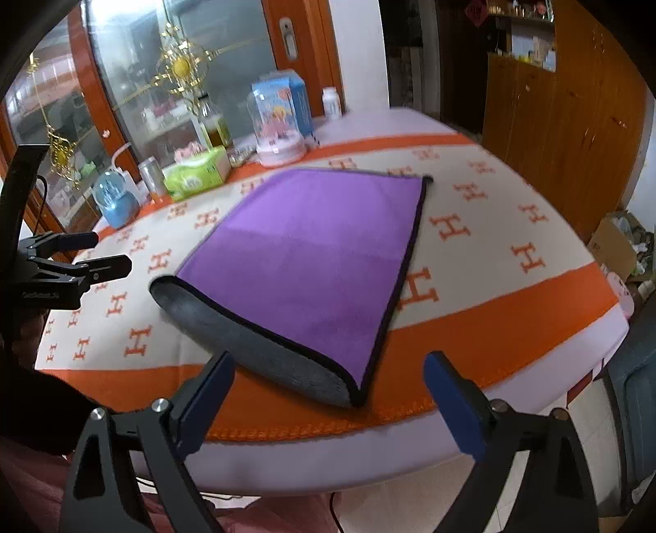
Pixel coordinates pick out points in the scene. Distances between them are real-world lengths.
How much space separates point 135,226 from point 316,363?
55.9 centimetres

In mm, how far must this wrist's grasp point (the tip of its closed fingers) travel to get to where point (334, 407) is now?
92

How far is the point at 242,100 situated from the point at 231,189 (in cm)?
48.4

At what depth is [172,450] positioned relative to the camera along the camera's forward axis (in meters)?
0.05

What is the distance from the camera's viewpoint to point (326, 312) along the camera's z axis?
0.805 feet

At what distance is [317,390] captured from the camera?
18.6cm

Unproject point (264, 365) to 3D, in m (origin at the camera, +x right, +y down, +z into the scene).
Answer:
(-0.057, 0.073, 0.208)

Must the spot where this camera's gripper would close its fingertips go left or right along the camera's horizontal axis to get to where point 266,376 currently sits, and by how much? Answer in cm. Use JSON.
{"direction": "left", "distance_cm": 5.6}

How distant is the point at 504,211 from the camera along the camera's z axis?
1.009 feet

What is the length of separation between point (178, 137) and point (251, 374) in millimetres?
909

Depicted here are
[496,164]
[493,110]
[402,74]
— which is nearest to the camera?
[496,164]

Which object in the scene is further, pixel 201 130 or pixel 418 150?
pixel 201 130

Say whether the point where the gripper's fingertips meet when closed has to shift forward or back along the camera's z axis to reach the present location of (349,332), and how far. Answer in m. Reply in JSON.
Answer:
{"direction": "forward", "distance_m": 0.100}

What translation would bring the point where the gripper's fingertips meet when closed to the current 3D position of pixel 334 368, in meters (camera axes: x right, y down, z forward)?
(0.003, 0.029, 0.055)

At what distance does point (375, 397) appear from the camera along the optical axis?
19.1 centimetres

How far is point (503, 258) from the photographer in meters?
0.26

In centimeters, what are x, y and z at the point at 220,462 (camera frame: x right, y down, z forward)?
(-9.8, 16.3, 16.8)

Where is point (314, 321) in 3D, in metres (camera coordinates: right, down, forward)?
(-0.014, 0.038, 0.241)

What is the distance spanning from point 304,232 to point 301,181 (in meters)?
0.14

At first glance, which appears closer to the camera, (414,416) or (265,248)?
(414,416)

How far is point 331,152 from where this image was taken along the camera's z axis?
48.5cm

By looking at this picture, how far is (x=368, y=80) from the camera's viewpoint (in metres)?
0.63

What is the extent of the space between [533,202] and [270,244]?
445 millimetres

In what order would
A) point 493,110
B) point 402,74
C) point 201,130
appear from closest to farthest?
point 201,130
point 493,110
point 402,74

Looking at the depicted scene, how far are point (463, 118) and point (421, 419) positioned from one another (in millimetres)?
3370

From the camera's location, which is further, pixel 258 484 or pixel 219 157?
pixel 219 157

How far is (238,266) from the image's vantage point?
30.3 cm
